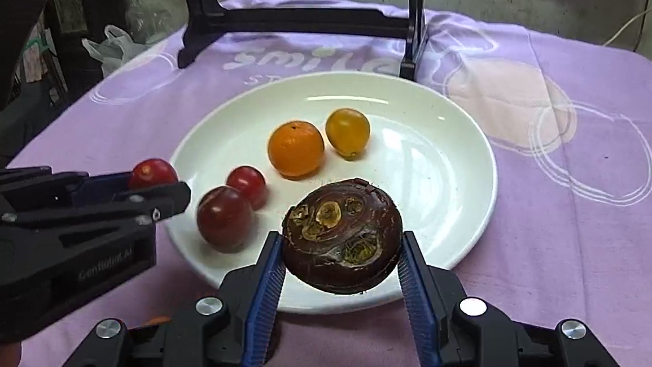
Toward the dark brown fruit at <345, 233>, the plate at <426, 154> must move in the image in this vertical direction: down.
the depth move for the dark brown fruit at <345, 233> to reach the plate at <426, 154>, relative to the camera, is farther
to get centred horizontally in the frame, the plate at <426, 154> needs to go left.
